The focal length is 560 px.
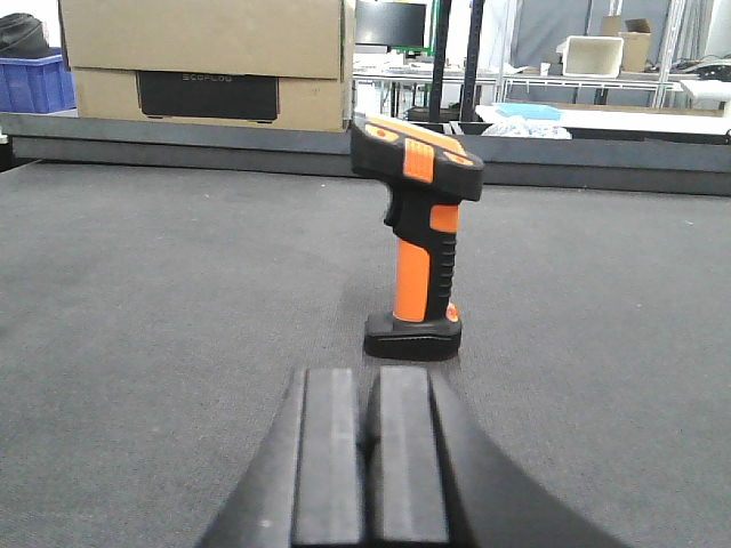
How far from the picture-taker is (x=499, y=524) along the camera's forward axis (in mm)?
71

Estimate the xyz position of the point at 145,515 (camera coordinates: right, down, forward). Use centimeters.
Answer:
(-11.5, 13.4, 29.6)

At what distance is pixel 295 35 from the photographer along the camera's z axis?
3.206 feet

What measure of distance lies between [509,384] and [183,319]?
0.28 meters

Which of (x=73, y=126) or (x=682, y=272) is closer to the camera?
(x=682, y=272)

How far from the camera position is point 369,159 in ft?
1.24

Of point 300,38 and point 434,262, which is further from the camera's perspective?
point 300,38

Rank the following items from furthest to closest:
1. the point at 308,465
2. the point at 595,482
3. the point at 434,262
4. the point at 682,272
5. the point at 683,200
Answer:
1. the point at 683,200
2. the point at 682,272
3. the point at 434,262
4. the point at 595,482
5. the point at 308,465

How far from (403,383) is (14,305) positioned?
51.6cm

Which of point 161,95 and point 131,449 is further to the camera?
point 161,95

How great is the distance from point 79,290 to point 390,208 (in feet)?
1.06

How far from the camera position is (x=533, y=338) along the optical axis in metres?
0.49

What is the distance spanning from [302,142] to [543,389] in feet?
2.31

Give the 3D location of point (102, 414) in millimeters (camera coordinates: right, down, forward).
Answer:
(-172, 103, 370)

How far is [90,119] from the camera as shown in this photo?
1.01m

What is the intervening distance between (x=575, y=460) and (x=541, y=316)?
19.7cm

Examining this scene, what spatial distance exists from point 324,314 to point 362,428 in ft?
1.40

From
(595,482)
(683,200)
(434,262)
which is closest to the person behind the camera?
(595,482)

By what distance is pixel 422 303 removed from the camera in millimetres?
438

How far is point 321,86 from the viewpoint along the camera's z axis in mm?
1015

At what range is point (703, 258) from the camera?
2.251 feet

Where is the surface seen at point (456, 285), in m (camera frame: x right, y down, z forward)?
(0.094, 0.030, 0.587)

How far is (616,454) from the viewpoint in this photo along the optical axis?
0.35 metres
